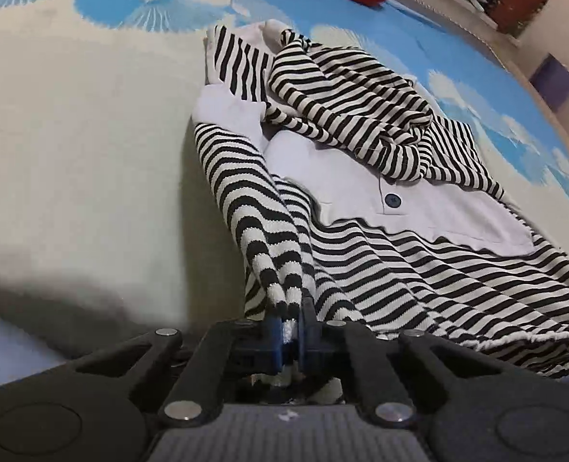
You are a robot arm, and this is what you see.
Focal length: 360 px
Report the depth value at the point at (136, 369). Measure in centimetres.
I'd say 7.4 cm.
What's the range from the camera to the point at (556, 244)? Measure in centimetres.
58.8 cm from the camera.
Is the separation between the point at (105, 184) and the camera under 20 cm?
No
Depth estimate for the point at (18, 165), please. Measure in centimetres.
26.4 cm.
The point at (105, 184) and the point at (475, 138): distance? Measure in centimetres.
About 70.0 cm.
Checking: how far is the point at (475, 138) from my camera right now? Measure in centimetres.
Depth: 67.2 cm.
